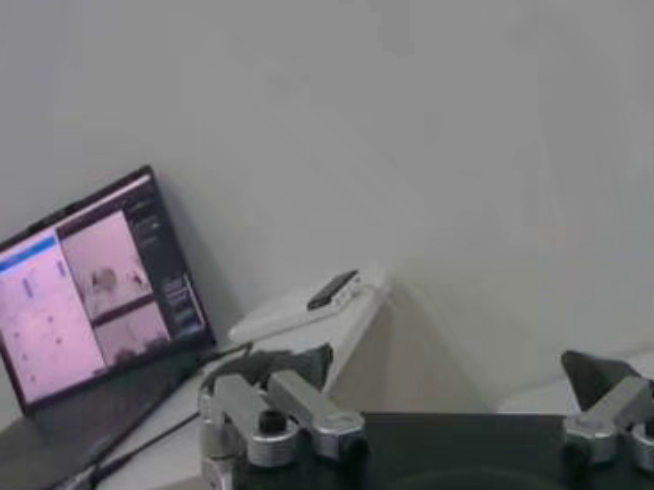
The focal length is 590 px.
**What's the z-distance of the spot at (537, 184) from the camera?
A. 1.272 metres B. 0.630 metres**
B

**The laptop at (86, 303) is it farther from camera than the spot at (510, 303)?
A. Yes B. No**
A

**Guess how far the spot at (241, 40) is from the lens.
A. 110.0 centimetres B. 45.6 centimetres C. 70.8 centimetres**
C

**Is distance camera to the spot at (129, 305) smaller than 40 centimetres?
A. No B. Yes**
A

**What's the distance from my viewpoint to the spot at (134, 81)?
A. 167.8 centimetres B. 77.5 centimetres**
B

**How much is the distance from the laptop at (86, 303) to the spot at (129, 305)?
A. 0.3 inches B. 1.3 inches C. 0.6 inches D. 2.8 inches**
D

